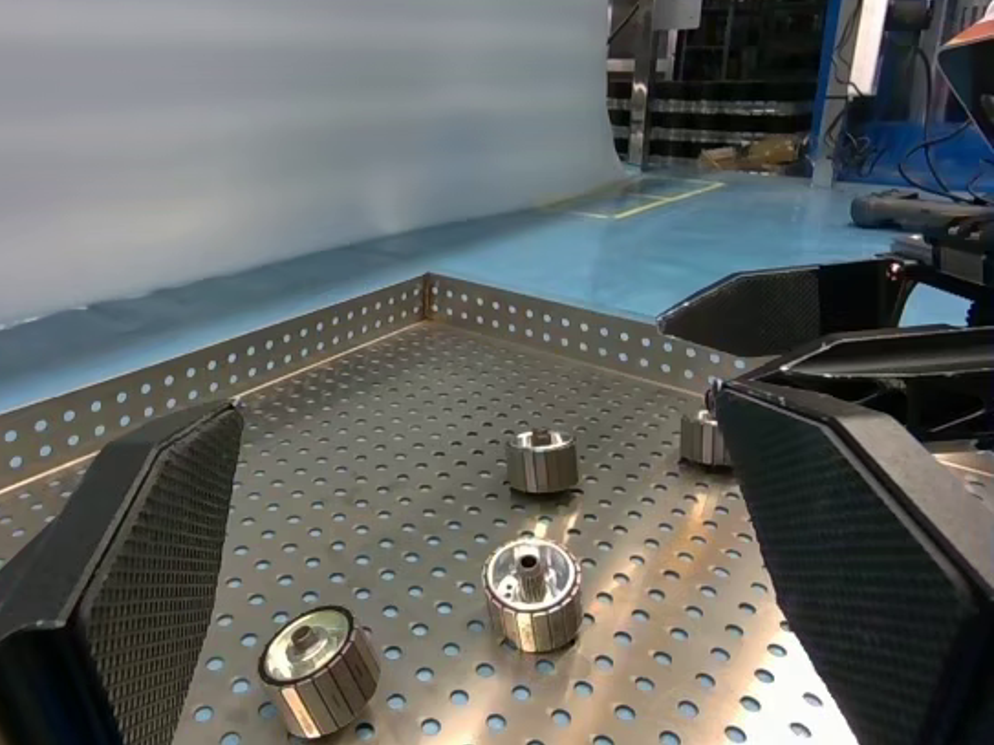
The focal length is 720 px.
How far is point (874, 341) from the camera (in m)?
0.152
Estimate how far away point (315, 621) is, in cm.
23.8
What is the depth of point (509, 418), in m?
0.420
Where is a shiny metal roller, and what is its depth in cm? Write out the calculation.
Position in the image: (540, 456)
Edge pixels: (507, 461), (577, 461)
Apparent size = 577 - 507 = 70 px
Physical size: about 3.4 cm
Distance = focal length * physical size / apparent size = 720 * 3.4 / 70 = 35.0 cm
